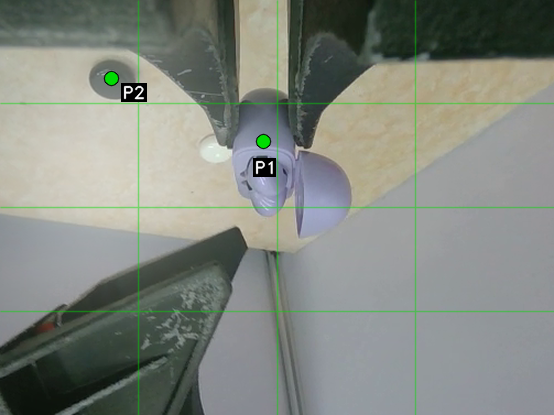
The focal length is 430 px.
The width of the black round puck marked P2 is 0.05 m.
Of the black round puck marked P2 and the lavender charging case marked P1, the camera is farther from the black round puck.
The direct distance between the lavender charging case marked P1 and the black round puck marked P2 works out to 0.38 m.
